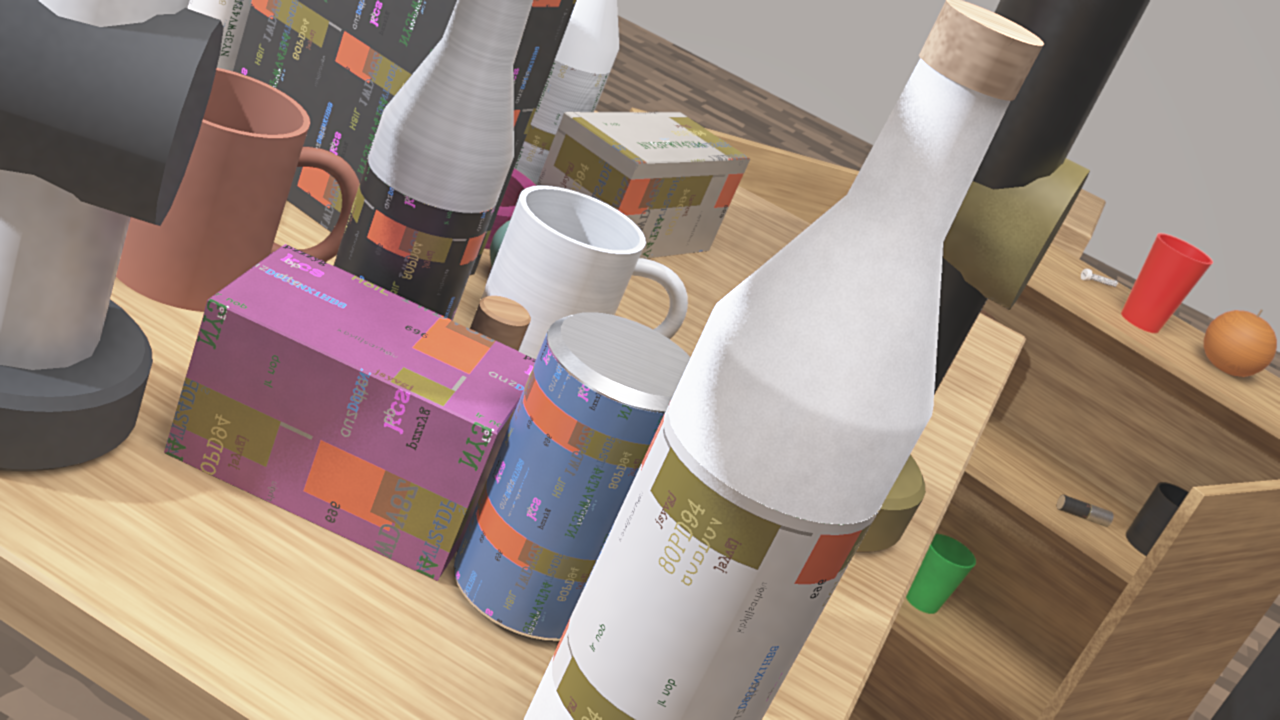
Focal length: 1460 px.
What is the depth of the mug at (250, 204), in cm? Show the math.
Physical span ≈ 11.2 cm
Edge pixels: (190, 310), (305, 111)
Apparent span = √((305 − 190)² + (310 − 111)²) = 230 px
Depth = focal length × physical span / apparent span = 1460 × 11.2 / 230 = 71.1 cm
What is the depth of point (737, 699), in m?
0.480
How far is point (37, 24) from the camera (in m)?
0.495
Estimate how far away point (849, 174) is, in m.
1.892
